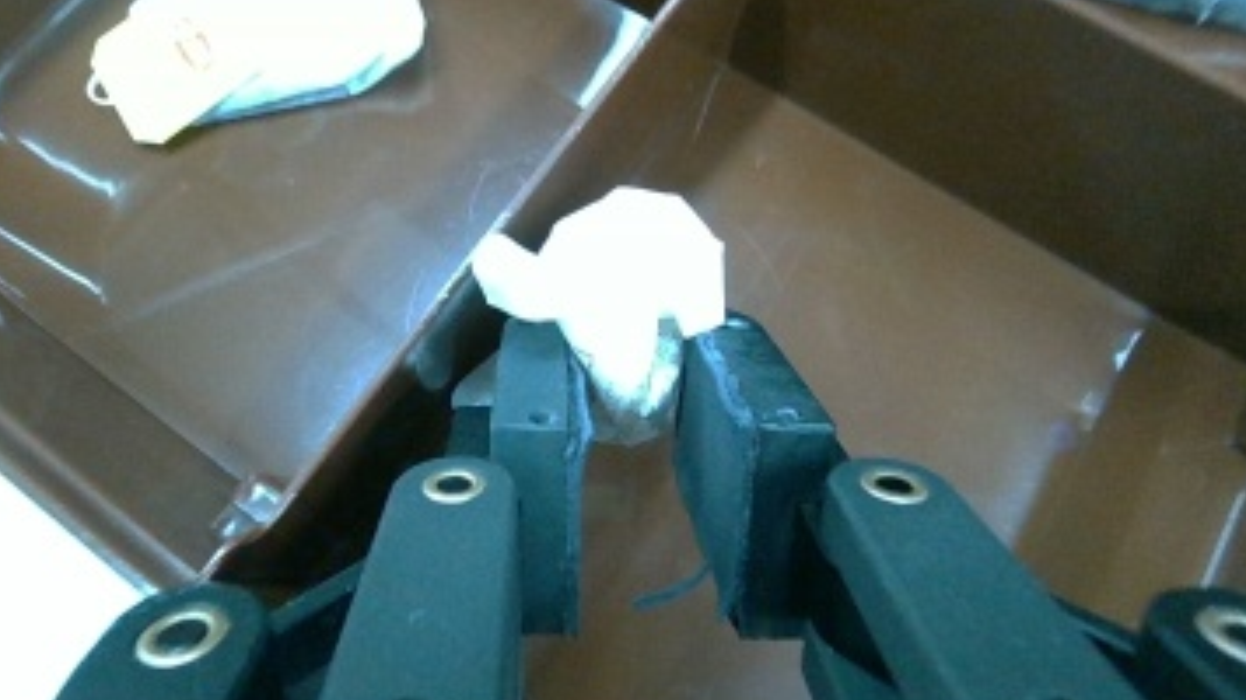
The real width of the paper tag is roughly 23 millimetres.
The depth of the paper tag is 148 millimetres.
